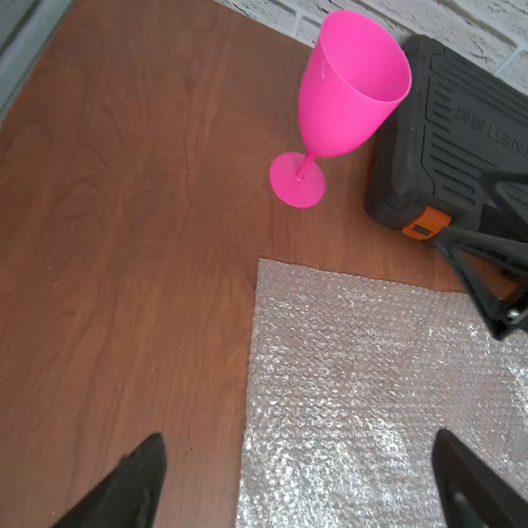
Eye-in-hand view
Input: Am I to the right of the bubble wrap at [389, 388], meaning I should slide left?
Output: Nope
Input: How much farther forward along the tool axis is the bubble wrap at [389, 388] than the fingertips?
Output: 0.181 m
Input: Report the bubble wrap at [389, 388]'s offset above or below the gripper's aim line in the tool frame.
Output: 0.176 m down
